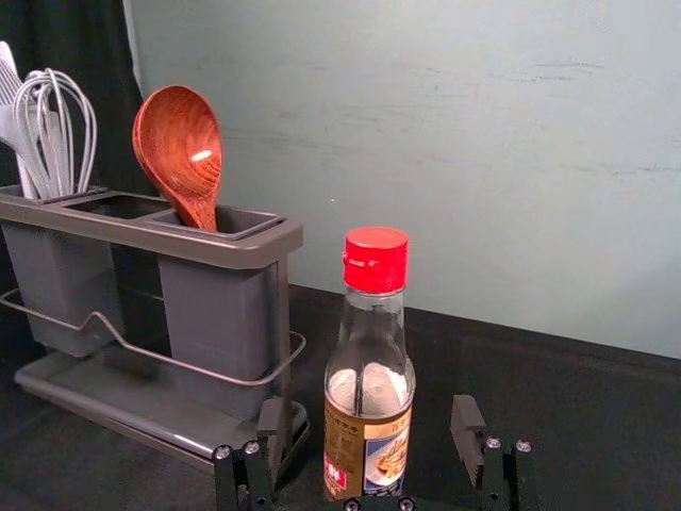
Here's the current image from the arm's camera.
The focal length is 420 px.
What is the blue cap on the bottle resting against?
The bottle's cap is red, not blue.
How far does the wooden spoon at [180, 148] sit from pixel [185, 451]? (in mm)
201
How far away from the viewer does pixel [347, 91] sit? (in mm)
751
What's the camera depth reading for the bottle at [368, 373]? (in mm)
199
need distance the bottle at [368, 373] to pixel [407, 302]
(in mm)
668
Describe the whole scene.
A clear glass bottle with a label stands on a dark surface in front of a pale, scuffed wall. To its left is a grey utensil holder with a white whisk and reddish-brown wooden utensils in it. Dark gripper fingers show at the bottom of the view.
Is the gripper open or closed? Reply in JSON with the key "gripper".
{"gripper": "open"}
